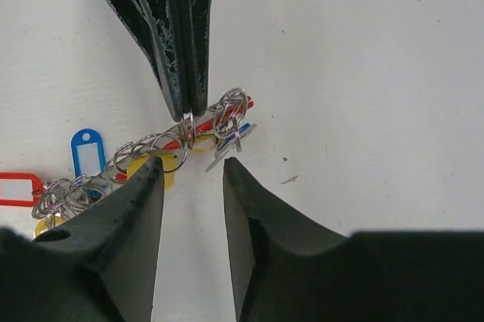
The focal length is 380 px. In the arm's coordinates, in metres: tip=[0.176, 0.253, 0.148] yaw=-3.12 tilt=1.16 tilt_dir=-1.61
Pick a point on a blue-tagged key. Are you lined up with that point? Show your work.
Blue-tagged key: pixel (86, 144)
Where the gripper would land, going straight down: (169, 193)
Gap right in the image: about -0.061 m
Gap up in the image: about 0.033 m
Image right, in the arm's axes = (cos(yaw), sin(yaw)) = (cos(-3.12), sin(-3.12)) = (-1.000, -0.022)
Image up, in the arm's axes = (-sin(yaw), cos(yaw)) = (0.022, -1.000)
Move = gap right * image right + gap up * image up = -0.061 * (-1.000, -0.022) + 0.033 * (0.022, -1.000) = (0.062, -0.032) m
Goal = tip + move = (0.176, 0.253) + (0.062, -0.032) = (0.238, 0.221) m
Length of the move = sqrt(0.062^2 + (-0.032)^2) = 0.070 m
Lined up (within 0.02 m)? 0.070 >= 0.02, so no
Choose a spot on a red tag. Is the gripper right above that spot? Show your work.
Red tag: pixel (13, 190)
Where the gripper would land, going straight down: (169, 193)
Gap right in the image: about -0.107 m
Gap up in the image: about -0.001 m
Image right, in the arm's axes = (cos(yaw), sin(yaw)) = (cos(-3.12), sin(-3.12)) = (-1.000, -0.022)
Image up, in the arm's axes = (-sin(yaw), cos(yaw)) = (0.022, -1.000)
Move = gap right * image right + gap up * image up = -0.107 * (-1.000, -0.022) + (-0.001) * (0.022, -1.000) = (0.107, 0.003) m
Goal = tip + move = (0.176, 0.253) + (0.107, 0.003) = (0.283, 0.256) m
Length of the move = sqrt(0.107^2 + 0.003^2) = 0.107 m
Lined up (within 0.02 m)? 0.107 >= 0.02, so no
